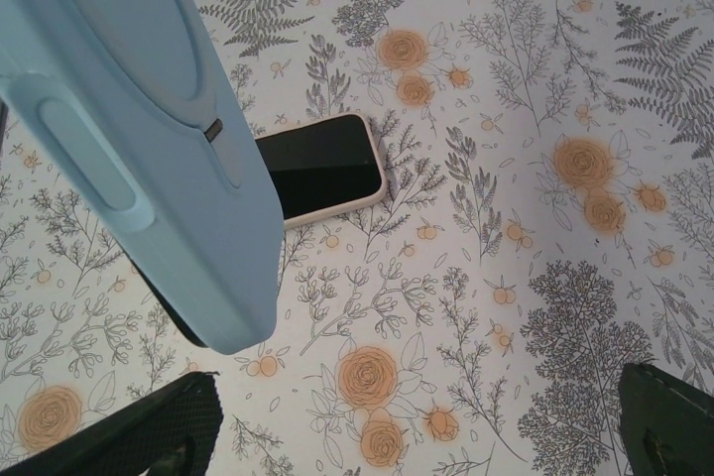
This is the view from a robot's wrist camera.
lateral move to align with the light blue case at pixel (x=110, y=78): 0.05 metres to the left
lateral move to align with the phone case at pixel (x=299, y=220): 0.09 metres to the left
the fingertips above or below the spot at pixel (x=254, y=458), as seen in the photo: above
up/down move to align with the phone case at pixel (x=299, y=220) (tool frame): 0.04 metres down
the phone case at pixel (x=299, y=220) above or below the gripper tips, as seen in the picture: above
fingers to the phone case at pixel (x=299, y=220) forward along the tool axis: 0.20 metres
